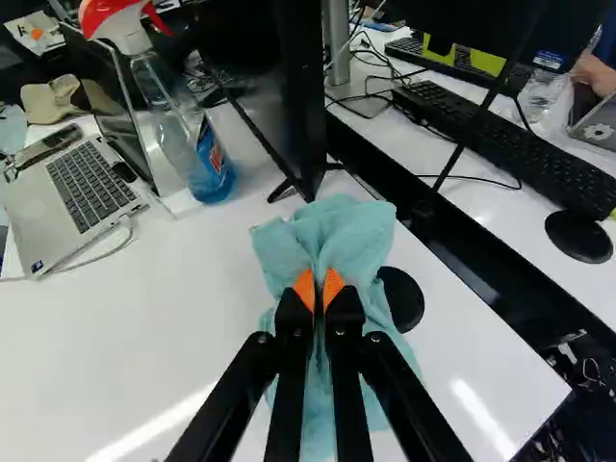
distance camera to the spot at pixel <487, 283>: 313 mm
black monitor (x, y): <278, 95>
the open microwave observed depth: not in view
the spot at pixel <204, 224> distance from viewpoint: 385 mm
